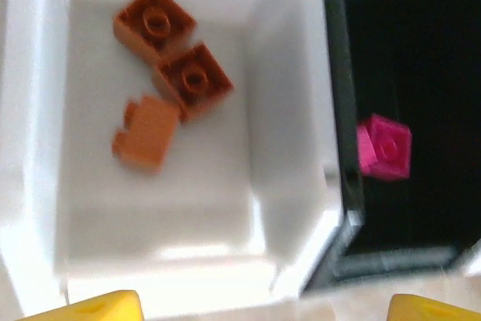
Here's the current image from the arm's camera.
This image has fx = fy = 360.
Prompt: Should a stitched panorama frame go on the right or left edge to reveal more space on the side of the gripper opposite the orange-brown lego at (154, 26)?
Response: Right.

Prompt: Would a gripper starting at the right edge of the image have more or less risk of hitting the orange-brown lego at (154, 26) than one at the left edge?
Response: Less.

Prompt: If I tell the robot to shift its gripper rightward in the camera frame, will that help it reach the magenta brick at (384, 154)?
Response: Yes.

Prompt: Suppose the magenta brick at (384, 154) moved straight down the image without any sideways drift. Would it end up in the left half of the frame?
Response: No.

